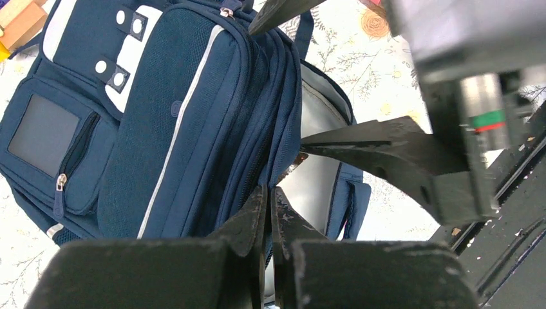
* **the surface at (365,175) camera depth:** 0.368 m
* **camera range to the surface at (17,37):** 0.401 m
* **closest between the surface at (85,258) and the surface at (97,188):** The surface at (85,258)
